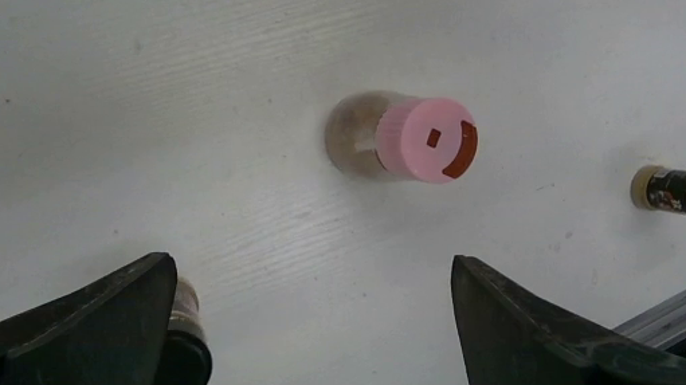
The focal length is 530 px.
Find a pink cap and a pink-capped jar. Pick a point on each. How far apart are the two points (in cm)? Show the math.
Pink cap: at (424, 134), depth: about 27.8 cm
Pink-capped jar: at (383, 134), depth: about 29.2 cm
Difference in the image plane: about 2.1 cm
Depth difference = 29.2 - 27.8 = 1.4 cm
Straight-line distance = sqrt(difference in the image plane^2 + depth difference^2) = sqrt(2.1^2 + 1.4^2) = 2.5 cm
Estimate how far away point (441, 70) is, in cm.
39.2
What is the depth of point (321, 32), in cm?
36.0
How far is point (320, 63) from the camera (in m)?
0.363
